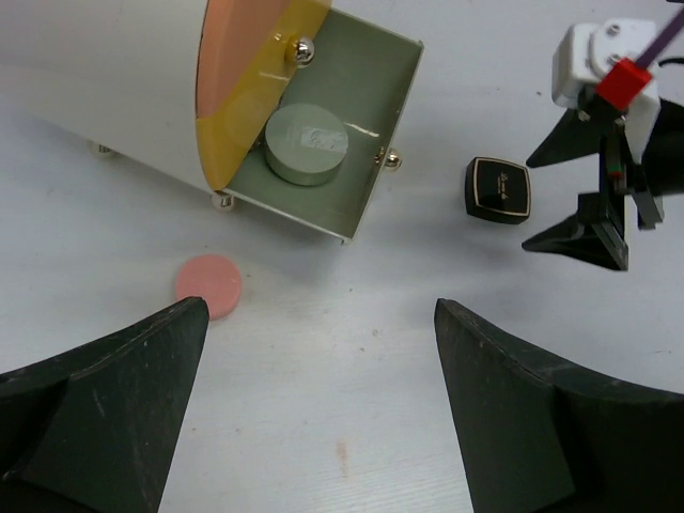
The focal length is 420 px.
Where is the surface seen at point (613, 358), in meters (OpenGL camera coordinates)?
(0.282, -0.099, -0.418)

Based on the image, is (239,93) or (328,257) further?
(328,257)

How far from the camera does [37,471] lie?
0.226 ft

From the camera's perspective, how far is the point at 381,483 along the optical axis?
1.131ft

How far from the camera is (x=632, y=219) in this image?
477 millimetres

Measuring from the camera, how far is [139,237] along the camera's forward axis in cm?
37.7

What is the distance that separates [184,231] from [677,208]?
56.1 cm

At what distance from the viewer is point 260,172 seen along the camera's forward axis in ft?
1.233

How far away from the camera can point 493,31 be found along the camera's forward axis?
543 mm

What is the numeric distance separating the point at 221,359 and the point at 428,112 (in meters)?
0.348

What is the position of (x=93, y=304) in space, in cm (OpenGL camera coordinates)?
(-20.3, -3.7, -35.2)

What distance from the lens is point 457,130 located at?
1.571ft

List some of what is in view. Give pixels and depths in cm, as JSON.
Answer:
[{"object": "open drawer", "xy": [390, 119], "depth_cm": 38.9}, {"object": "grey-green round jar", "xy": [307, 144], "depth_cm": 37.1}, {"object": "compact", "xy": [498, 188], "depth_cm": 43.9}]

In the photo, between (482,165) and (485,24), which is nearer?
(482,165)

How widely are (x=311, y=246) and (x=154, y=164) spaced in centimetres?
16.0

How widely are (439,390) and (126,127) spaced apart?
0.324 meters

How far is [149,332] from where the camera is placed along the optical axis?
108mm
